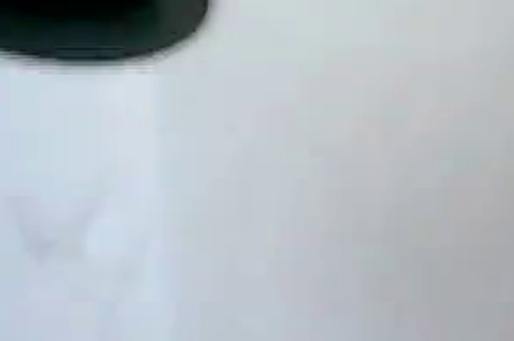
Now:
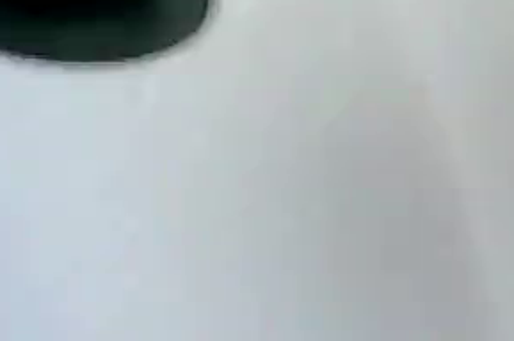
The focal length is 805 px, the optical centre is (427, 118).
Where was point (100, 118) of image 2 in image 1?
[219, 134]
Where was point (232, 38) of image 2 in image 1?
[350, 94]
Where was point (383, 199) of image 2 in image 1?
[445, 263]
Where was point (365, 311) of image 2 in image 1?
out of view
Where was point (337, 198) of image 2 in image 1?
[405, 252]
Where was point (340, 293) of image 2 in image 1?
[387, 337]
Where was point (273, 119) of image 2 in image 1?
[367, 171]
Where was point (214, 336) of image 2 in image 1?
out of view
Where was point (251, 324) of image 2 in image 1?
out of view
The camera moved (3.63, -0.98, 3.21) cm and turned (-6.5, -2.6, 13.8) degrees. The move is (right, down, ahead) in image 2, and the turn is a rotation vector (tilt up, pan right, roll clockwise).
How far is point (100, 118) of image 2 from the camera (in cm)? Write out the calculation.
In image 1: (219, 134)
Lens distortion: small
With the camera's turn undone = (219, 134) rotated by (6.5, 2.6, -13.8) degrees = (256, 88)
Shift in x = 256 - 100 = 156 px
Pixels from centre = 256 - 427 = -171 px
Depth = (focal length * move right - pixels from centre * move ahead) / shift = (805 * 3.63 - (-171) * 3.21) / 156 = (2922.15 - (-548.91)) / 156 = 3471.06 / 156 = 22.3 cm
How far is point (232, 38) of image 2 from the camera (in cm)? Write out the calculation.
In image 1: (350, 94)
Lens distortion: small
With the camera's turn undone = (350, 94) rotated by (6.5, 2.6, -13.8) degrees = (371, 18)
Shift in x = 371 - 232 = 139 px
Pixels from centre = 371 - 427 = -56 px
Depth = (focal length * move right - pixels from centre * move ahead) / shift = (805 * 3.63 - (-56) * 3.21) / 139 = (2922.15 - (-179.76)) / 139 = 3101.91 / 139 = 22.3 cm
